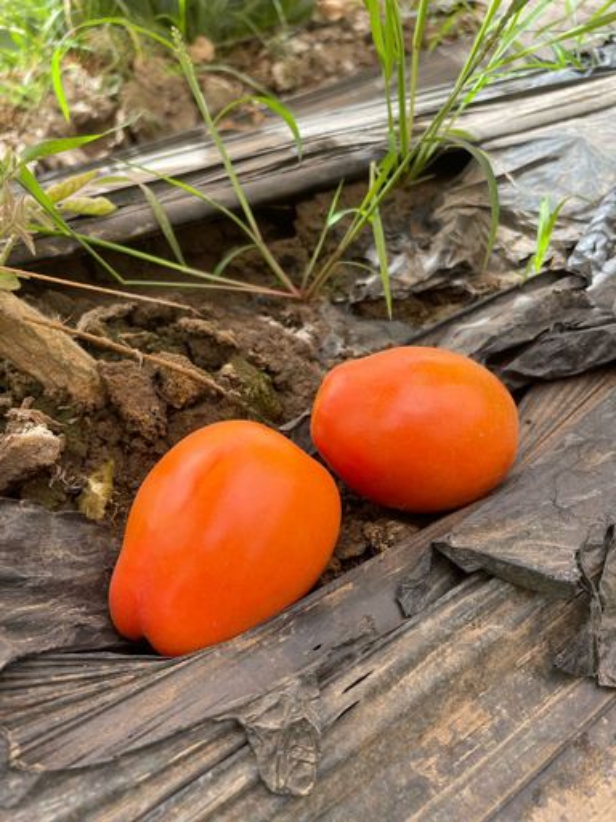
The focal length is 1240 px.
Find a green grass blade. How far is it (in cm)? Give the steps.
Location: (382, 254)
Endpoints: (372, 166), (390, 318)
Size in the image = sqrt((390 - 372)**2 + (318 - 166)**2) = 153 px
Actual size ~ 5.9 cm
Depth = focal length * actual size / size in the image = 1240 * 5.9 / 153 = 47.8 cm
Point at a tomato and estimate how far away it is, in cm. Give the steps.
Location: (222, 537)
Endpoints: (125, 636), (305, 453)
Size in the image = sqrt((305 - 125)**2 + (636 - 453)**2) = 257 px
Actual size ~ 7.6 cm
Depth = focal length * actual size / size in the image = 1240 * 7.6 / 257 = 36.7 cm
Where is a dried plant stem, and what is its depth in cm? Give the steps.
Location: (138, 355)
Endpoints: (31, 320), (239, 400)
Size in the image = sqrt((239 - 31)**2 + (400 - 320)**2) = 223 px
Actual size ~ 7.4 cm
Depth = focal length * actual size / size in the image = 1240 * 7.4 / 223 = 41.1 cm
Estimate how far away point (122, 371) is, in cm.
42.6
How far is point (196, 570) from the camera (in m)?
0.359
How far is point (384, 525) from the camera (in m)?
0.407
